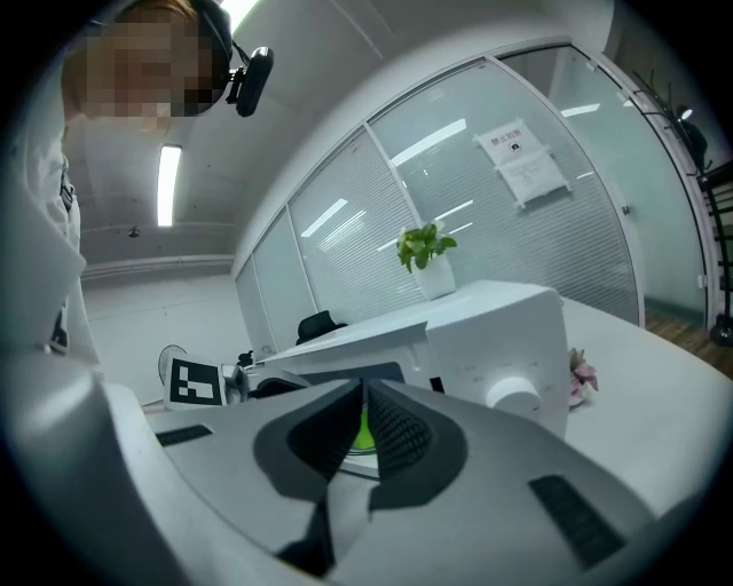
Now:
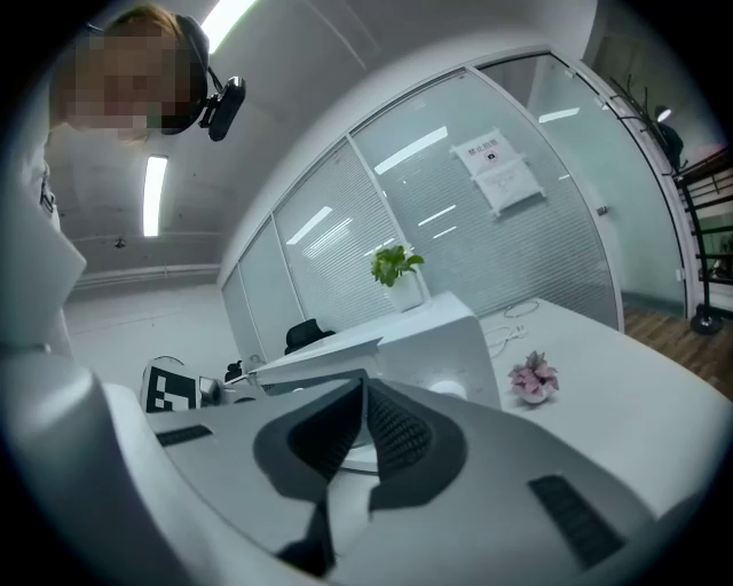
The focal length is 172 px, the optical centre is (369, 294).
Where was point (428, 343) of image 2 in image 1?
[495, 327]
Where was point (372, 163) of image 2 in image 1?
[391, 152]
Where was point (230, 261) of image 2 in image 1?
[244, 252]
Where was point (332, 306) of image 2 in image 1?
[346, 298]
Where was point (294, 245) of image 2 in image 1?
[308, 237]
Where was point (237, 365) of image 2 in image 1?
[248, 355]
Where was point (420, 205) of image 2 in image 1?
[441, 195]
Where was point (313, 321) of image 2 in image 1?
[326, 312]
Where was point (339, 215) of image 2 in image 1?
[356, 207]
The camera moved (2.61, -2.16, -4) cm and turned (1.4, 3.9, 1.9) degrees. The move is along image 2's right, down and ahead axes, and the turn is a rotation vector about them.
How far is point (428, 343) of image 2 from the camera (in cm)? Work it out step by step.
Same point in image 1: (495, 327)
Lens distortion: too large to triangulate
Depth: about 14.4 cm
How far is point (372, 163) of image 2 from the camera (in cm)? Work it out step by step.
Same point in image 1: (391, 152)
Lens distortion: too large to triangulate
Depth: about 104.8 cm
